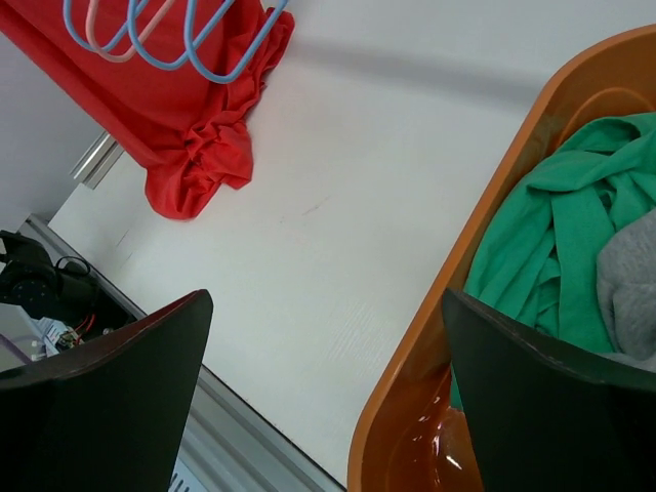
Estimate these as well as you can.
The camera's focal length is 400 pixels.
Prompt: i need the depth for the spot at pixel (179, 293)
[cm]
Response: 54.5 cm.

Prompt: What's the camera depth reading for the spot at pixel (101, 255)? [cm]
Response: 64.6 cm.

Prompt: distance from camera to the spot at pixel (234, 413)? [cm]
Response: 44.2 cm.

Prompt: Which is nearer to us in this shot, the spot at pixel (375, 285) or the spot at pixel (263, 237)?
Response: The spot at pixel (375, 285).

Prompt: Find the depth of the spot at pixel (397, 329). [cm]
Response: 41.2 cm.

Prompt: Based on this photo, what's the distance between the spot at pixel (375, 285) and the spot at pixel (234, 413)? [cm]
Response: 21.2 cm.

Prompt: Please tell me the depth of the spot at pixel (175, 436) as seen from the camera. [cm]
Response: 11.7 cm.

